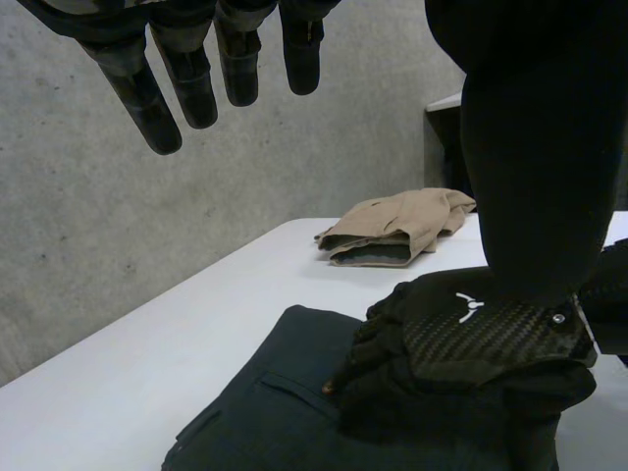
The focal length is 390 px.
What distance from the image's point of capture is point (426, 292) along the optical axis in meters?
0.242

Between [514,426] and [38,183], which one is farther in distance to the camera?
[38,183]

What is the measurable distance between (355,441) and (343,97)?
1.097 meters

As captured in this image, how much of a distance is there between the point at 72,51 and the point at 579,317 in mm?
760

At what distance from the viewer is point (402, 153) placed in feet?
5.047

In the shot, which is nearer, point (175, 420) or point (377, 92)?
point (175, 420)

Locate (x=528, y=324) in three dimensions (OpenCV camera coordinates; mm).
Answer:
(110, 44, 198)

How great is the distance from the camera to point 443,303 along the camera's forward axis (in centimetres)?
23.0

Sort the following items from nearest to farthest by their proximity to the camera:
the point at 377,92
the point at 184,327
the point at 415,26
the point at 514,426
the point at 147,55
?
the point at 514,426
the point at 184,327
the point at 147,55
the point at 377,92
the point at 415,26

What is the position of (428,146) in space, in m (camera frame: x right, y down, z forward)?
(0.512, -0.416, 1.737)

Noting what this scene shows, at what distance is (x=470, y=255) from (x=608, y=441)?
335 millimetres

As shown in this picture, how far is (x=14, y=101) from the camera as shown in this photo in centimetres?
56.3

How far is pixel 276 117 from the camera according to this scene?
98.0cm

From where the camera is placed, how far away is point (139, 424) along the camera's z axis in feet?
1.305

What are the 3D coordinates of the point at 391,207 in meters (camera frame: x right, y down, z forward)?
(0.129, -0.053, 0.654)

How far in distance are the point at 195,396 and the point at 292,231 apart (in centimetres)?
54.7

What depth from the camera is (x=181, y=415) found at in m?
0.393

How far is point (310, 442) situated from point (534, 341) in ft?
0.638

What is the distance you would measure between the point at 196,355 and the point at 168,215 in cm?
35.6

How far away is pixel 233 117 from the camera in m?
0.875

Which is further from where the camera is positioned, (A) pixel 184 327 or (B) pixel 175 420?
(A) pixel 184 327

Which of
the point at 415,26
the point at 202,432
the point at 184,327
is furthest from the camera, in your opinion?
the point at 415,26

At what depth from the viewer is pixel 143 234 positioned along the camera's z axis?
2.365 feet
